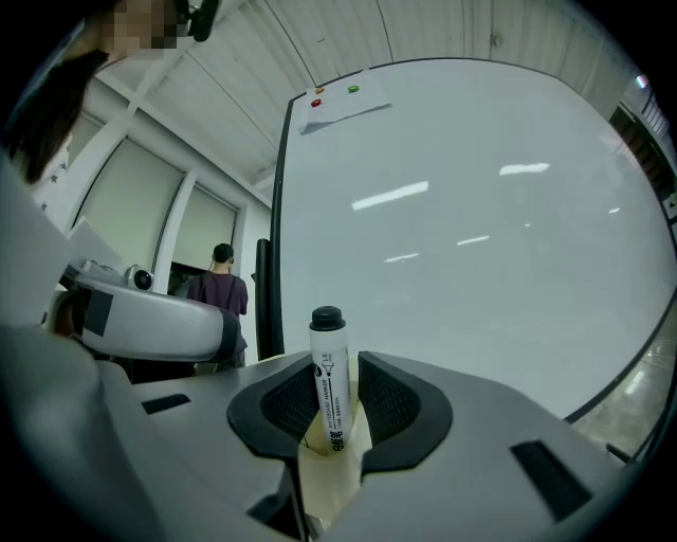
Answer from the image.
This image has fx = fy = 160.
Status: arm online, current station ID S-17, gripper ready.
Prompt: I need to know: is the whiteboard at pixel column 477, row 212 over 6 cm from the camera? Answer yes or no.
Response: yes

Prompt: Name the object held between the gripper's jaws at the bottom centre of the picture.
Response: It is a white marker with a black cap.

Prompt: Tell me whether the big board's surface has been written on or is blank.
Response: The board looks blank, with only some light reflections on it.

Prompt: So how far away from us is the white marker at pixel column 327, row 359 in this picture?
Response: about 7.8 cm

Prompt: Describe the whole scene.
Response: A gripper holds a marker upright in front of a large whiteboard in an indoor space with a pale ceiling. A sheet of paper and a few coloured magnets are at the board's top left corner. On the left are part of a robot arm, a person close to the camera and another person in a purple top and dark cap standing further back.

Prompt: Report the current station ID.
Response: Station S-17.

